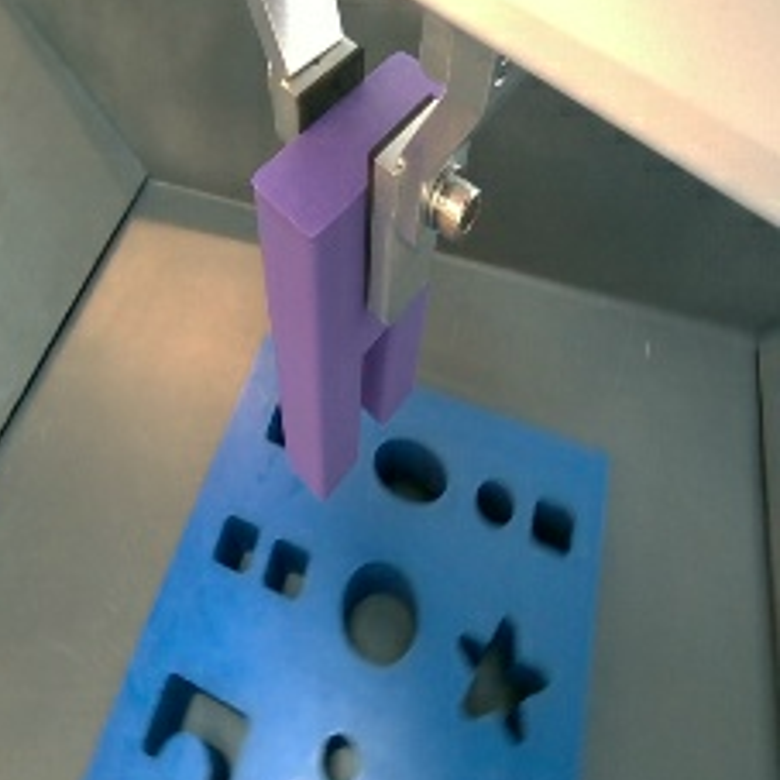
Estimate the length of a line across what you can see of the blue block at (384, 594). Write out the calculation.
Real size ≈ 23.4 cm
Endpoints: (170, 574), (594, 615)
Apparent size = sqrt((594 - 170)^2 + (615 - 574)^2) = 426 px
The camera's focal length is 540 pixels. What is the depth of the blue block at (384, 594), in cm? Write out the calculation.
Depth = focal length * real size / apparent size = 540 * 23.4 / 426 = 29.7 cm
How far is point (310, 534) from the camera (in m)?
0.313
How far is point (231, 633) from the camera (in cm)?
29.4
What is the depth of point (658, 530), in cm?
34.5
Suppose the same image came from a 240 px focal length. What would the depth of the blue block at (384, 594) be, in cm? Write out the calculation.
Depth = focal length * real size / apparent size = 240 * 23.4 / 426 = 13.2 cm
